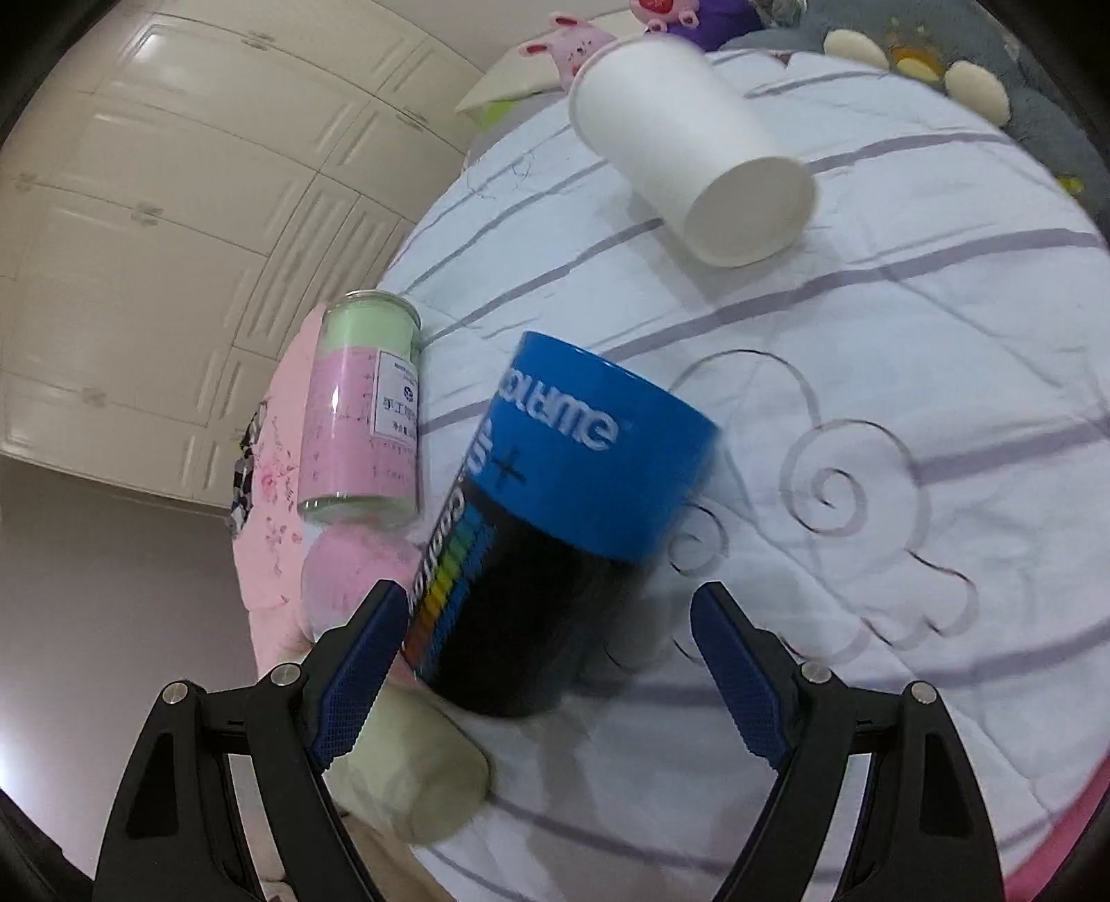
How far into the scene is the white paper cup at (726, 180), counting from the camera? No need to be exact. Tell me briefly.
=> The white paper cup at (726, 180) is at a depth of 0.09 meters.
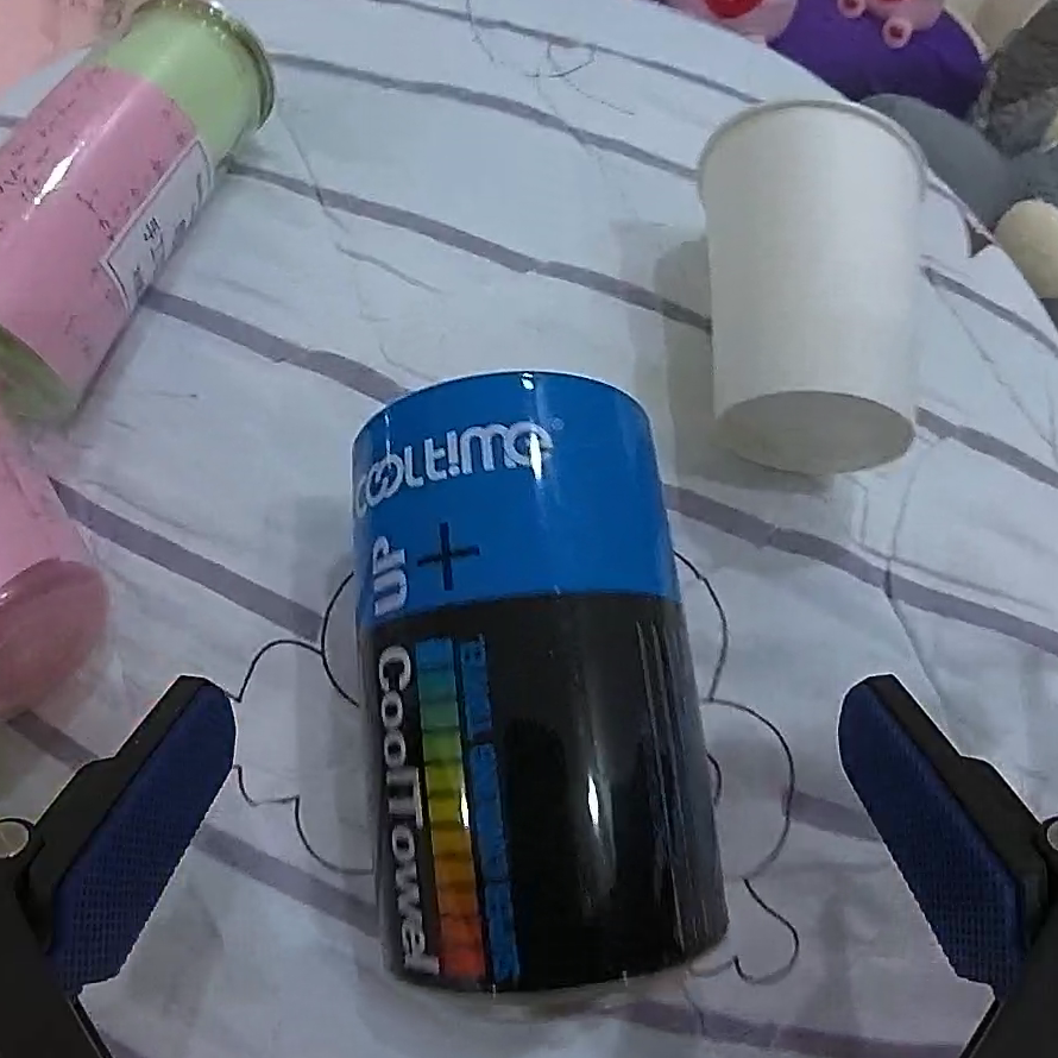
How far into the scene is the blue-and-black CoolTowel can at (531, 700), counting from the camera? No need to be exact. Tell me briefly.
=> The blue-and-black CoolTowel can at (531, 700) is at a depth of 0.11 meters.
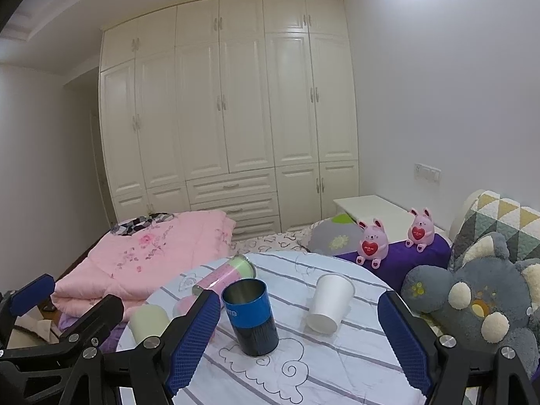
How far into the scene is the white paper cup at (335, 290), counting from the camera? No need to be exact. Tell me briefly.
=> The white paper cup at (335, 290) is at a depth of 0.38 meters.
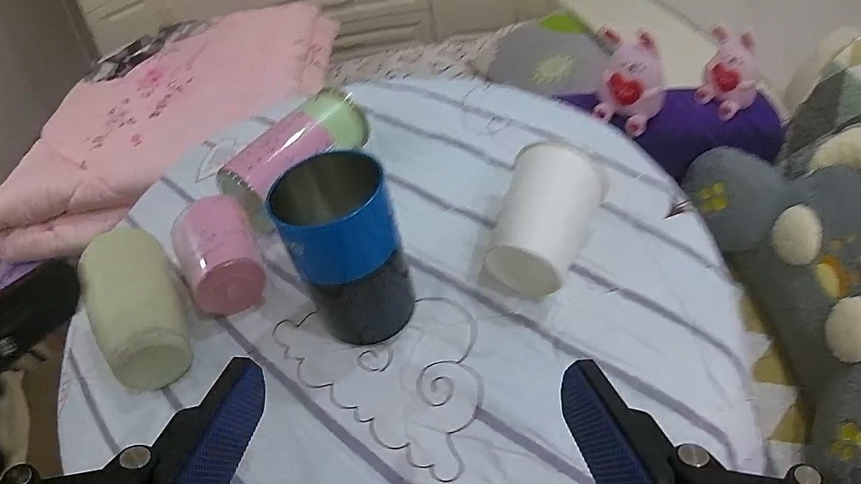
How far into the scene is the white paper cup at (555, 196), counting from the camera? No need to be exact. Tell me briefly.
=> The white paper cup at (555, 196) is at a depth of 0.28 meters.
